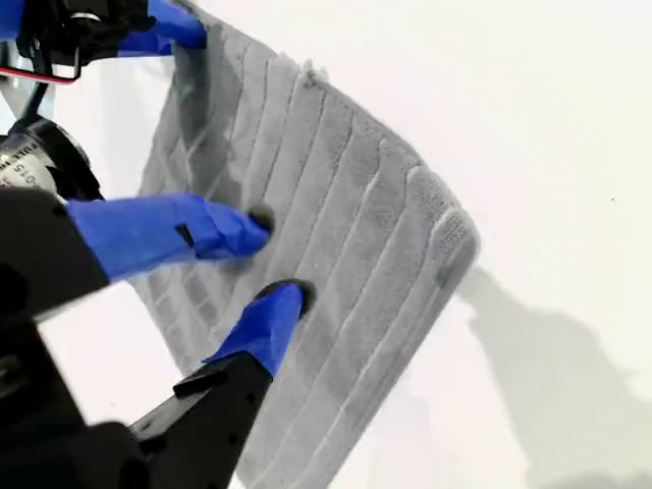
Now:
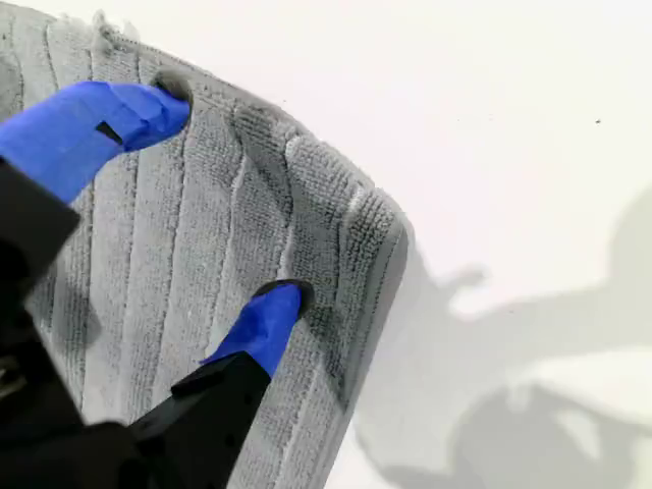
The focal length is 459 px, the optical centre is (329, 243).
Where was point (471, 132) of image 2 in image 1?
[570, 206]
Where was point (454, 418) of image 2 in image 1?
[505, 411]
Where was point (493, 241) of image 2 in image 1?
[567, 288]
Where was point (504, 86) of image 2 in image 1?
[603, 180]
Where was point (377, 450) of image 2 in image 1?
[439, 420]
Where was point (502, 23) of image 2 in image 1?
[612, 137]
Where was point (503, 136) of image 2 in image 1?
[594, 215]
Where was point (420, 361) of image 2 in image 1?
[489, 361]
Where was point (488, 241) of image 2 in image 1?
[564, 287]
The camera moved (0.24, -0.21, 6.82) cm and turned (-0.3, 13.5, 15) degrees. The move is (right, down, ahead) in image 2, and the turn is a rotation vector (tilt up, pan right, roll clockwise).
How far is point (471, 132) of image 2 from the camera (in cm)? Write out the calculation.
Same point in image 1: (570, 206)
Lens distortion: small
Corrected for the turn = (570, 206) rotated by (0.3, -13.5, -15) degrees = (430, 164)
Shift in x = 430 - 471 = -41 px
Pixels from centre = 430 - 329 = 101 px
Depth = (focal length × move right - pixels from centre × move ahead) / shift = (459 × 0.24 - 101 × 6.82) / (-41) = (110.16 - 688.82) / (-41) = -578.66 / (-41) = 14.1 cm
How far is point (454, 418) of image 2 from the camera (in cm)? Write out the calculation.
Same point in image 1: (505, 411)
Lens distortion: small
Corrected for the turn = (505, 411) rotated by (0.3, -13.5, -15) degrees = (424, 363)
Shift in y = 363 - 418 = -55 px
Pixels from centre = 363 - 243 = 120 px
Depth = (focal length × move down - pixels from centre × move ahead) / shift = (459 × (-0.21) - 120 × 6.82) / (-55) = (-96.39 - 818.4) / (-55) = -914.79 / (-55) = 16.6 cm
